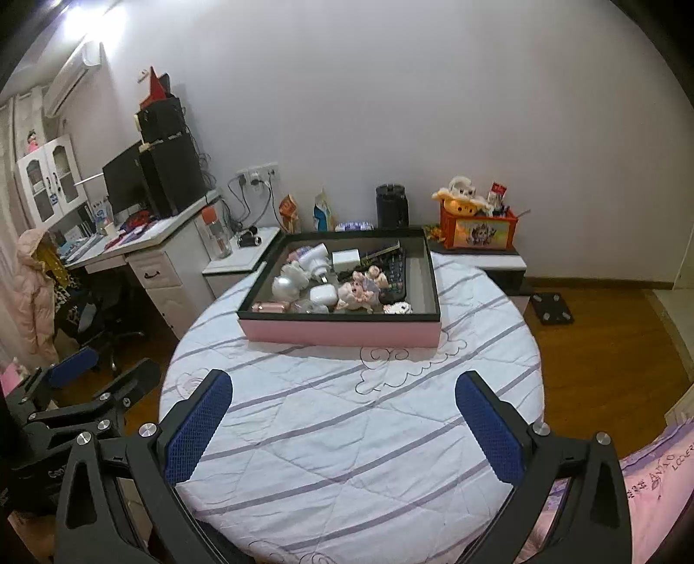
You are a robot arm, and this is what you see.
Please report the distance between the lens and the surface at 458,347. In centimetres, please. about 33.1 cm
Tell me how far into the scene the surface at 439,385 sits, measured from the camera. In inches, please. about 11.6 in
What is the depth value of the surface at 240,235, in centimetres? about 135.1 cm
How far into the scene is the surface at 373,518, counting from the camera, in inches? about 7.4 in
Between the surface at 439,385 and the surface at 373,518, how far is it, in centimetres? about 17.2 cm
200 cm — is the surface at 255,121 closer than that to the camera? yep
